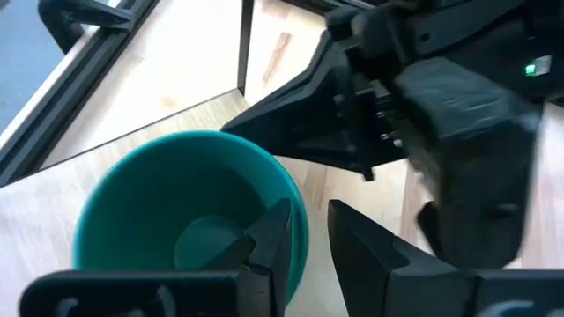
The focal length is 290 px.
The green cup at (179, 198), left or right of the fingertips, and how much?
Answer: It's 5.8 centimetres left.
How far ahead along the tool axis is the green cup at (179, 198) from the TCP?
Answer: Something like 2.0 centimetres.
